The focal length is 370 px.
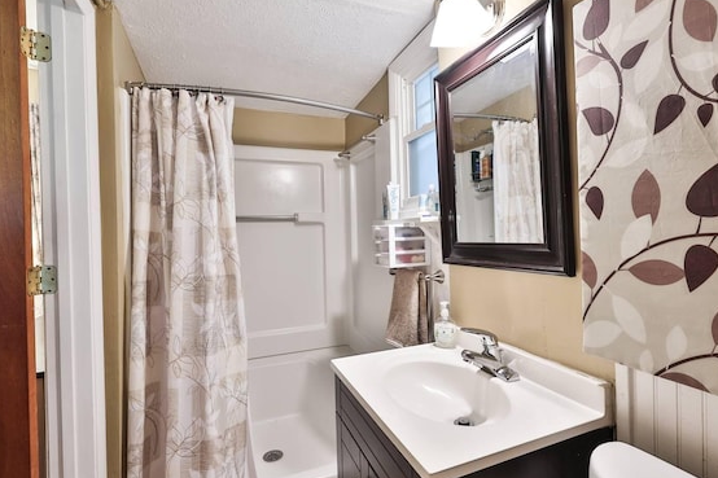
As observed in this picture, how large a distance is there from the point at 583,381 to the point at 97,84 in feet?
5.95

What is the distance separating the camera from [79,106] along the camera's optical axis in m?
1.28

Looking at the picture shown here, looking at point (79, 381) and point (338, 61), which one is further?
point (338, 61)

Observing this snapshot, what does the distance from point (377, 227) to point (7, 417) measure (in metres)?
1.34

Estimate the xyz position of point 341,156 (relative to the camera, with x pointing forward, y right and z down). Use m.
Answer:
(2.69, -0.12, -0.61)

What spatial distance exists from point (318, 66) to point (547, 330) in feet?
5.48

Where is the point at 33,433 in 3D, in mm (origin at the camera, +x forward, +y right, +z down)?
(1018, -853, 512)

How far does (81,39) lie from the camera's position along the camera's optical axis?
4.19ft

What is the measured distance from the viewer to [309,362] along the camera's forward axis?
8.47 ft

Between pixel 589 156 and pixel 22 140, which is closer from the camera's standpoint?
pixel 589 156

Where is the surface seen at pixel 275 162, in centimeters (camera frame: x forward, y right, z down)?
(262, -58, -54)

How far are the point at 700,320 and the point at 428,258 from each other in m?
1.04

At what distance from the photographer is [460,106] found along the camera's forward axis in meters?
1.28

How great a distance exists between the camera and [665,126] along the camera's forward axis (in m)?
0.63

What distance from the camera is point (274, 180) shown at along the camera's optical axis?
2.62m

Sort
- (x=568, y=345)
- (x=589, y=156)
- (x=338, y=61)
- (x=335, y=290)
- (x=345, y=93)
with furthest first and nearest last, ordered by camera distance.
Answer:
(x=335, y=290) > (x=345, y=93) > (x=338, y=61) > (x=568, y=345) > (x=589, y=156)

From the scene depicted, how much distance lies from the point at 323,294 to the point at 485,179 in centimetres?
180

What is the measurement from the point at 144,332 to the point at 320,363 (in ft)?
4.33

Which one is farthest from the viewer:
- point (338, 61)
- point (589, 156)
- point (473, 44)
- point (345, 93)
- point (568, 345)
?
point (345, 93)

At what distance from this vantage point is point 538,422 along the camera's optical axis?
80 centimetres

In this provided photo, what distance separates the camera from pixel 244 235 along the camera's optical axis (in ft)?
8.41

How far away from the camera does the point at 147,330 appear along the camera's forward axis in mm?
1586

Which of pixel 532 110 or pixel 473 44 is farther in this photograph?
pixel 473 44
